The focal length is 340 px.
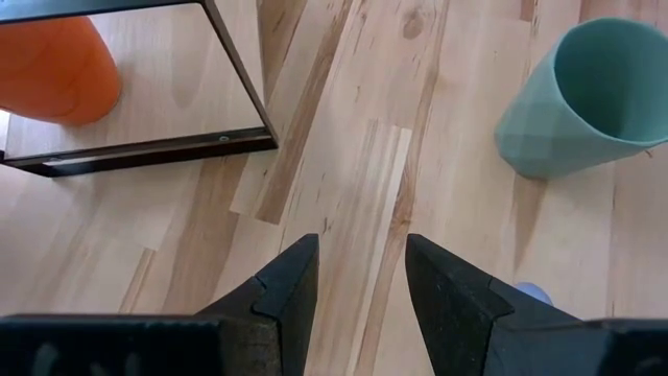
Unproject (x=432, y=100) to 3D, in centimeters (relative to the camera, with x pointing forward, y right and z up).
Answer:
(30.9, 8.8, 8.2)

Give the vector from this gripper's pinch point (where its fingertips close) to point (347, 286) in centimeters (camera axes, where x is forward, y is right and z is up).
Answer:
(15.7, -0.2, -5.6)

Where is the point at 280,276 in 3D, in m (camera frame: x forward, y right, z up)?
(0.074, -0.012, -0.019)

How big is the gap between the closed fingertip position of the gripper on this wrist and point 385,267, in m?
0.17

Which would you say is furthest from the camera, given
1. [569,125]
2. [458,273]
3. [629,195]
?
[629,195]

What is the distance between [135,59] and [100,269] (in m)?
0.17

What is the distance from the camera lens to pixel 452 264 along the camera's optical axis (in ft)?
0.27

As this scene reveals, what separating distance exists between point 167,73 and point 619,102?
345 millimetres

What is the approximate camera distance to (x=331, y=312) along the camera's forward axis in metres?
0.26

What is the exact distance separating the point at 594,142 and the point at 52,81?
0.33 metres

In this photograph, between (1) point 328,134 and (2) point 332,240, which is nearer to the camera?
(2) point 332,240

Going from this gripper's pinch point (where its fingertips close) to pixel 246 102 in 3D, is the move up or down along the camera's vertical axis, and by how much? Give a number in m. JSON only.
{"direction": "up", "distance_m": 0.087}

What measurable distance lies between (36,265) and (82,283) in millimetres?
43

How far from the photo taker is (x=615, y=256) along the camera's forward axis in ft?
0.89

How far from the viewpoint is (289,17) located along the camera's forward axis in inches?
13.13

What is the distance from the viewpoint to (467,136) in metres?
0.30

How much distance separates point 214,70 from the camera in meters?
0.27

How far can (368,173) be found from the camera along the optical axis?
29.1 centimetres

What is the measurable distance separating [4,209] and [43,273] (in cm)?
6.9

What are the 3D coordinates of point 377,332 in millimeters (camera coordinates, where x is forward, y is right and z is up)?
(258, 31, -108)

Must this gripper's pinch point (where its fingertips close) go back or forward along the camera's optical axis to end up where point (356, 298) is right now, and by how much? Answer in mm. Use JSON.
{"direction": "forward", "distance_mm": 155}

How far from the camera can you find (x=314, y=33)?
32.8 centimetres

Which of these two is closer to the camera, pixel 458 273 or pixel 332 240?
pixel 458 273

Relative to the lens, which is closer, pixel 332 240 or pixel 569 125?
pixel 569 125

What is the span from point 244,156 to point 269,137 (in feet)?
0.13

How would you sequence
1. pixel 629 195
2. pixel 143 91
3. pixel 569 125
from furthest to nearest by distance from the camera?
pixel 629 195
pixel 143 91
pixel 569 125

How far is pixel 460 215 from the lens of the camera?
28.1 cm
